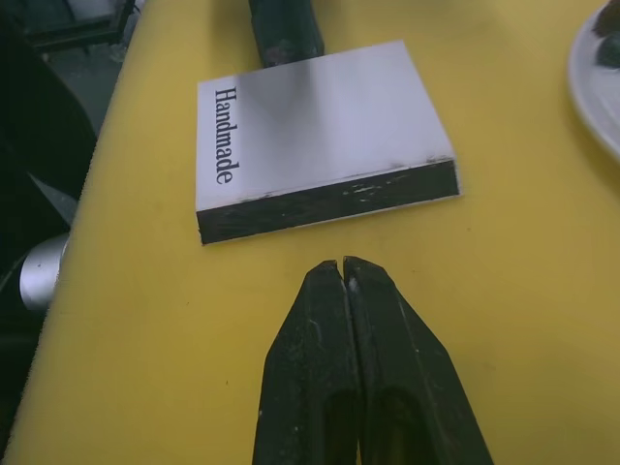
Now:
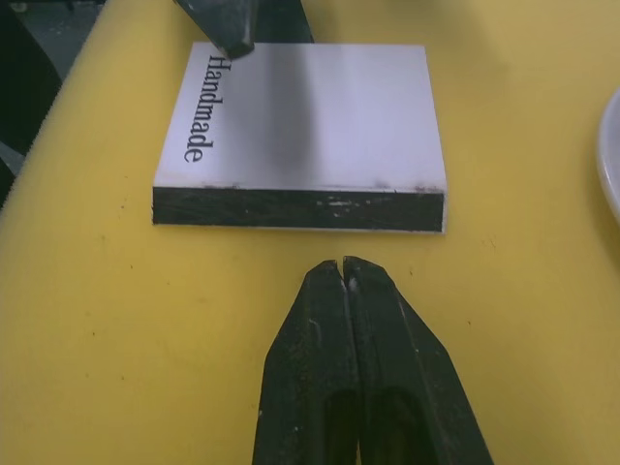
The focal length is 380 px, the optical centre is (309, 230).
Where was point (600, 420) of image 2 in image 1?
[581, 285]
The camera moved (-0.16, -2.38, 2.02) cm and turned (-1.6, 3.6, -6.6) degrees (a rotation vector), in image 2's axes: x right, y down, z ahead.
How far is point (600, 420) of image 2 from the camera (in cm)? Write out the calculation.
Same point in image 1: (581, 285)
Lens distortion: small
Corrected for the turn = (581, 285) rotated by (1.6, -3.6, 6.6) degrees = (538, 300)
Shift in y = 300 − 420 = -120 px
Pixels from centre = 300 − 230 = 70 px
Depth = (focal length × move down − pixels from centre × move ahead) / shift = (380 × (-2.38) − 70 × 2.02) / (-120) = (-904.4 − 141.4) / (-120) = -1045.8 / (-120) = 8.7 cm
